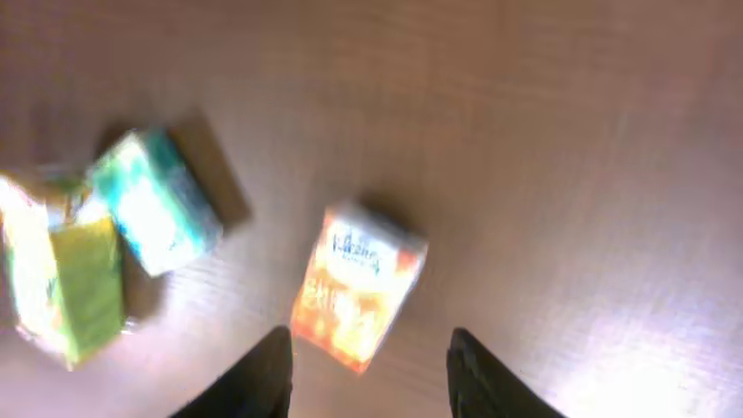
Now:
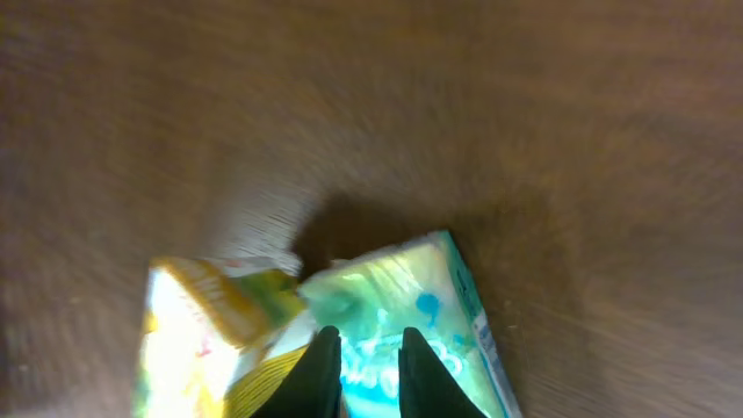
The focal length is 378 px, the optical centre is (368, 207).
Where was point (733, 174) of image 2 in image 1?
[265, 92]
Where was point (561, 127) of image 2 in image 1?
[202, 77]
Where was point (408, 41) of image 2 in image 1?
[127, 34]
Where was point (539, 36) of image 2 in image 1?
[183, 29]
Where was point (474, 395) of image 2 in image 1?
[176, 215]
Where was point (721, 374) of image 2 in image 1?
[284, 185]
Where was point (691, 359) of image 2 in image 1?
[274, 182]
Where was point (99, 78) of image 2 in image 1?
out of view
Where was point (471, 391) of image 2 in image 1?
[175, 214]
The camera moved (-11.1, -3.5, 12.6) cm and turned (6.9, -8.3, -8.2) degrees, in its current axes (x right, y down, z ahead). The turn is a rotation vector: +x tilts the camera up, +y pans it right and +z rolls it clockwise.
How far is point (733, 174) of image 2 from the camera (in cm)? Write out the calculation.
Match in image 1: (265, 92)
Lens distortion: small
Corrected for the turn = (265, 92) rotated by (-6.9, 8.3, 8.2) degrees = (337, 133)
Disparity in x = 337 - 733 = -396 px
Pixels from centre = 337 - 368 = -31 px
Depth = (focal length * move right - pixels from centre * move ahead) / disparity = (378 * (-11.1) - (-31) * 12.6) / (-396) = (-4195.8 - (-390.6)) / (-396) = -3805.2 / (-396) = 9.6 cm
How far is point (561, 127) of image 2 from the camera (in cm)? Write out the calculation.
Match in image 1: (202, 77)
Lens distortion: small
Corrected for the turn = (202, 77) rotated by (-6.9, 8.3, 8.2) degrees = (283, 114)
Disparity in x = 283 - 561 = -278 px
Pixels from centre = 283 - 368 = -85 px
Depth = (focal length * move right - pixels from centre * move ahead) / disparity = (378 * (-11.1) - (-85) * 12.6) / (-278) = (-4195.8 - (-1071)) / (-278) = -3124.8 / (-278) = 11.2 cm
